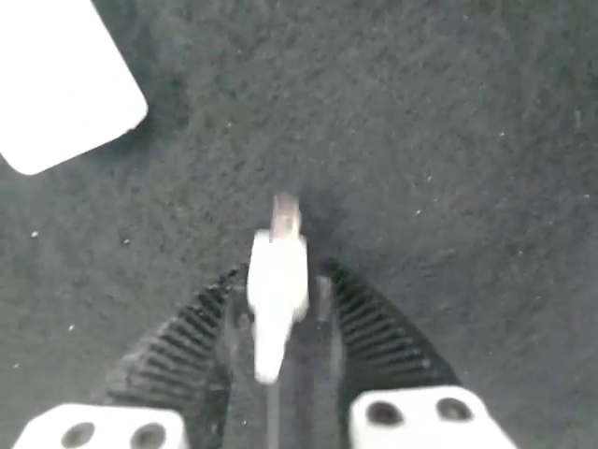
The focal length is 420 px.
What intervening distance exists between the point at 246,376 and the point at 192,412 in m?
0.070

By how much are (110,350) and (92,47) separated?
0.306ft

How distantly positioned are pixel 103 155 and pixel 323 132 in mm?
59

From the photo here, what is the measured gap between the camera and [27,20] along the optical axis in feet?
0.288

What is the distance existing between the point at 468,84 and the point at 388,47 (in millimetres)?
23

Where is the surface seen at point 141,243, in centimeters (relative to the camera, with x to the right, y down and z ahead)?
(-4.4, 0.7, 12.3)

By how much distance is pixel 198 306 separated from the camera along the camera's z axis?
107 mm

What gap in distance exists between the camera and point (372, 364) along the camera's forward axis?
89 millimetres

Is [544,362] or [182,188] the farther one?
[544,362]

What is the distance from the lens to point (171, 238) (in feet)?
0.404

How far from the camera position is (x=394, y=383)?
85 mm

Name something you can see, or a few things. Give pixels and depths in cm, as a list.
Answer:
- white outlet socket (61, 88): 9.2 cm
- small white two-prong plug (276, 290): 10.8 cm

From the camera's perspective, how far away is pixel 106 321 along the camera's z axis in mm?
134

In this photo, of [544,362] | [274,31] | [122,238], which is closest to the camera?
[274,31]

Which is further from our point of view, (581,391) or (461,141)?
(581,391)

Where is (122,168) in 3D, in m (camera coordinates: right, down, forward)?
(-0.046, -0.013, 0.114)

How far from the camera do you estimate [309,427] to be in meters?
0.157

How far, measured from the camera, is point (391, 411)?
3.06 inches
